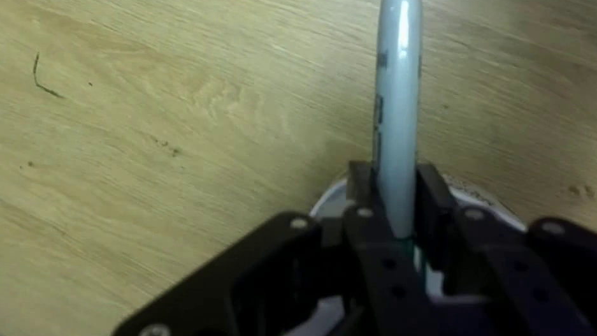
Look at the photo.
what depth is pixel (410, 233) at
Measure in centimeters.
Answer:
Looks like 15.7 centimeters.
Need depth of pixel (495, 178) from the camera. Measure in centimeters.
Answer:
34.1 centimeters.
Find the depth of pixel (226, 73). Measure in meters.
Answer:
Approximately 0.349 meters.
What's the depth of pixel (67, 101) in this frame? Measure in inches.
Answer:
Looks like 14.9 inches.
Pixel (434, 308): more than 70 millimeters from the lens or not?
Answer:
Yes
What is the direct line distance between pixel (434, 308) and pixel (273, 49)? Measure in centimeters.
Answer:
Close to 27.8 centimeters.
